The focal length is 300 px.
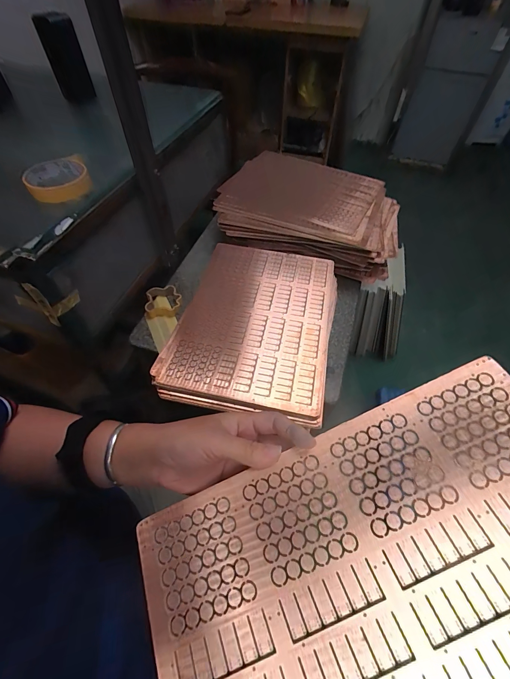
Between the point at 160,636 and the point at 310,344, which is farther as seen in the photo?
the point at 310,344

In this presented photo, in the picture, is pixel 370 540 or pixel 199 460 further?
pixel 199 460

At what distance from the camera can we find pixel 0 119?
607mm

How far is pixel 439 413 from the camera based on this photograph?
0.246m

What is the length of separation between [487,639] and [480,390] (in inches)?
6.31

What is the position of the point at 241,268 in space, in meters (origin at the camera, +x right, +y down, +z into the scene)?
(-0.025, -0.139, 0.585)

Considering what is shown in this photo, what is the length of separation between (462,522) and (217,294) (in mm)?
462

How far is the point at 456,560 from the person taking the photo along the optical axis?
20.1 cm

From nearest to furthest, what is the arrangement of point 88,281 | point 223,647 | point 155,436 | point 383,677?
point 383,677, point 223,647, point 155,436, point 88,281

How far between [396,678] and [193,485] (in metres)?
0.179

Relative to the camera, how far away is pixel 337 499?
0.759 feet

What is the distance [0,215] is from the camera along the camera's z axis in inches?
23.35

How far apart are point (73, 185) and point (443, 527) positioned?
560 millimetres

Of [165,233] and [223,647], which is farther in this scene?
[165,233]

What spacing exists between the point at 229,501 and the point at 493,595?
18.2cm

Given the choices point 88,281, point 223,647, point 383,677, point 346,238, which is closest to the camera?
point 383,677

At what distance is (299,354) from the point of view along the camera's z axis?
1.555 ft

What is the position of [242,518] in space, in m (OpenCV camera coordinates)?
(-0.010, 0.142, 0.238)

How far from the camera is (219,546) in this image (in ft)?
0.763

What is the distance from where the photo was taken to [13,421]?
29.3 cm

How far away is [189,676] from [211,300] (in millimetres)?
464

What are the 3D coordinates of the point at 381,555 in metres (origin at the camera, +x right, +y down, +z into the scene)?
(0.088, 0.151, 0.210)

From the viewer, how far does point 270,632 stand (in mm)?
203
